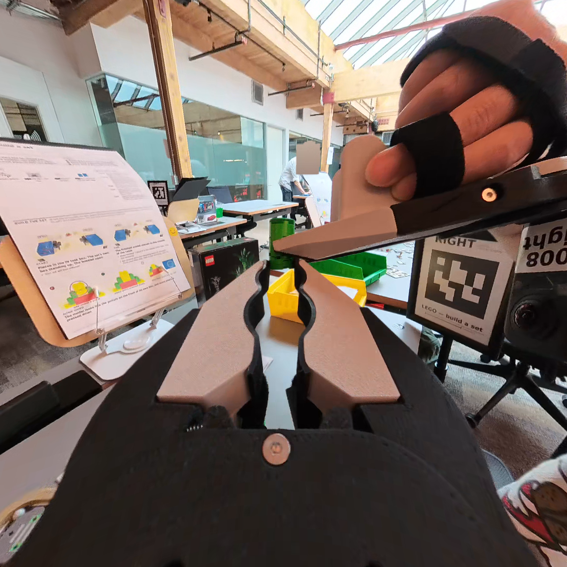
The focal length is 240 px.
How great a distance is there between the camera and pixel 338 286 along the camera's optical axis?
857 millimetres

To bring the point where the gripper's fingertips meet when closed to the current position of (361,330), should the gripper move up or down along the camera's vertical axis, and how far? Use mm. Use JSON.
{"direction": "down", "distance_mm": 31}

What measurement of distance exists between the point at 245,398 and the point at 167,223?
2.220 ft

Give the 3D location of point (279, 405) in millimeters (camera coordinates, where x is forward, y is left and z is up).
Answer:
(492, 8, -251)

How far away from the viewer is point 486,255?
1.786 feet

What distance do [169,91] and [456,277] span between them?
137.56 inches

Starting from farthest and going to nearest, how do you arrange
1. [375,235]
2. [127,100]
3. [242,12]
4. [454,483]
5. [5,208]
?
[127,100] > [242,12] > [5,208] > [375,235] > [454,483]

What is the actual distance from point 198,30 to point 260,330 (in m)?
5.83

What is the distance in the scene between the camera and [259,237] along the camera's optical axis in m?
4.75

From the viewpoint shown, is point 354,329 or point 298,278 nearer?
point 354,329

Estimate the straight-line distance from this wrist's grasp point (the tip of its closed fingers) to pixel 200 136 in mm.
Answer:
5674

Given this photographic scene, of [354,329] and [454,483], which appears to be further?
[354,329]

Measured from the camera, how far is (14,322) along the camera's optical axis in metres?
2.01

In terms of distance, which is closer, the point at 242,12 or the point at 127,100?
the point at 242,12

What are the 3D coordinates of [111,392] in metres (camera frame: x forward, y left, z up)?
(0.066, 0.048, -0.030)

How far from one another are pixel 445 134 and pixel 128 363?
72.4cm

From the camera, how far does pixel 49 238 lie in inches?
17.93

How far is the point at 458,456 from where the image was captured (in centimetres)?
5.2

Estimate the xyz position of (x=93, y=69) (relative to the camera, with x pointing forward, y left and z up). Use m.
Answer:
(3.283, 2.627, 2.953)

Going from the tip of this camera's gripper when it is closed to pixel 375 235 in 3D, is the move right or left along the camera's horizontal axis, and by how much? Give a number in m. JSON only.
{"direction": "right", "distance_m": 0.045}

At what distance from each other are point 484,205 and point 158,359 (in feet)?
0.45

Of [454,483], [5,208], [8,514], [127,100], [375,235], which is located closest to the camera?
[454,483]

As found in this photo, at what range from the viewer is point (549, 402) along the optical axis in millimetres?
1133

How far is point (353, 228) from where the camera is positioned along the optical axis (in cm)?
11.7

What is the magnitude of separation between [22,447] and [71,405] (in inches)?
3.52

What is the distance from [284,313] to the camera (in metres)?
0.77

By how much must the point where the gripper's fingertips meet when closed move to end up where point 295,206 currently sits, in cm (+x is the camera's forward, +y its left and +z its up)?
(331.2, -17.5, 111.0)
